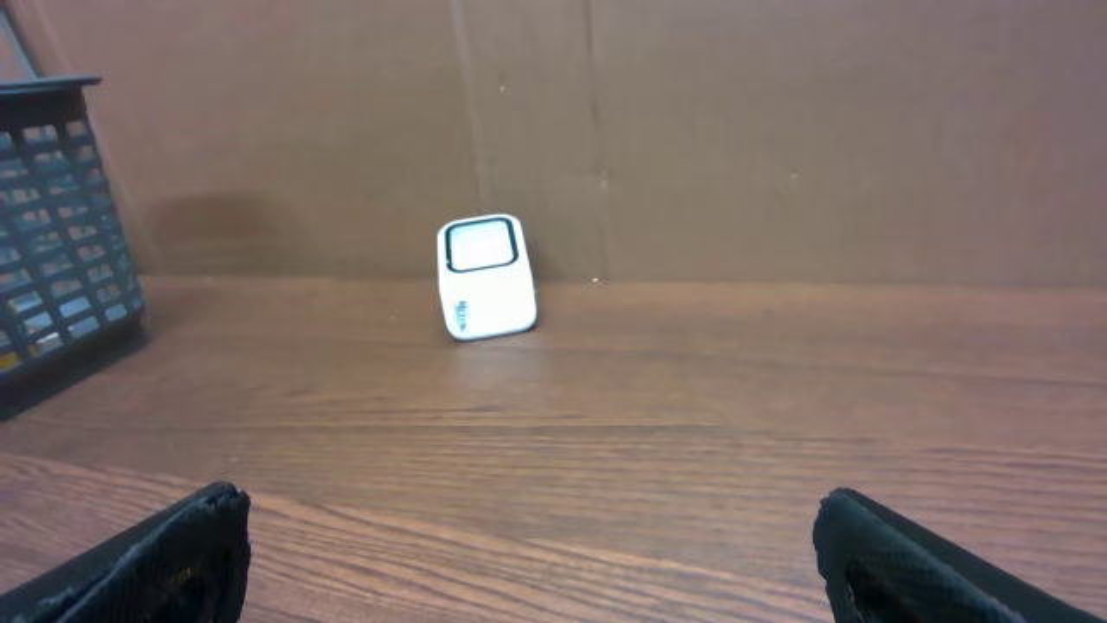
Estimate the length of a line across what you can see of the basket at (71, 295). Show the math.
True size ≈ 26.7 cm
Opposite edges: (71, 77), (71, 355)
Apparent size = 355 - 77 = 278 px
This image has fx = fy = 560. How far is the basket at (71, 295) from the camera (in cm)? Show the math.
Distance = focal length × true size / apparent size = 560 × 26.7 / 278 = 53.8 cm
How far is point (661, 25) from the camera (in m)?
0.519
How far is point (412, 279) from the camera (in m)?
0.726
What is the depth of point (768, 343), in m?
0.481
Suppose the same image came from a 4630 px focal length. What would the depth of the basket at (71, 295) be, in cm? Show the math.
Distance = focal length × true size / apparent size = 4630 × 26.7 / 278 = 444.7 cm
